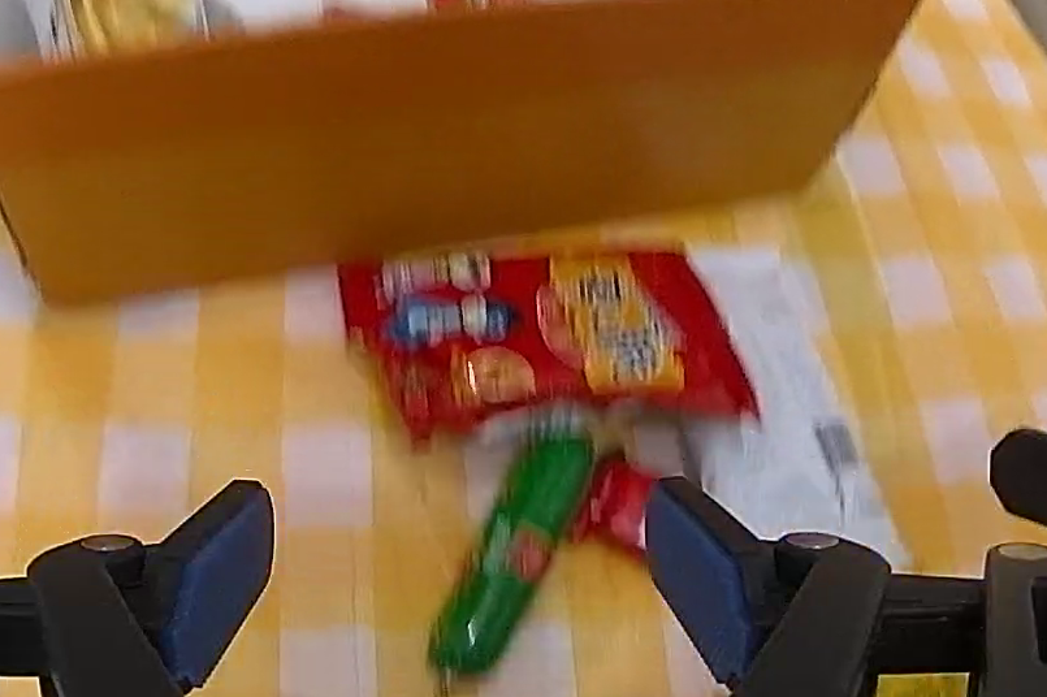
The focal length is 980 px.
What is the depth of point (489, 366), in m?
0.279
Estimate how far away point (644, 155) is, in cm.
31.9
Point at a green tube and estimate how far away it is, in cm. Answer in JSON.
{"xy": [536, 505], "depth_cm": 27.3}
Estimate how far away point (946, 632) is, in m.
0.086
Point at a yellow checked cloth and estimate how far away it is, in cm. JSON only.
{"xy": [991, 282], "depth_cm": 36.1}
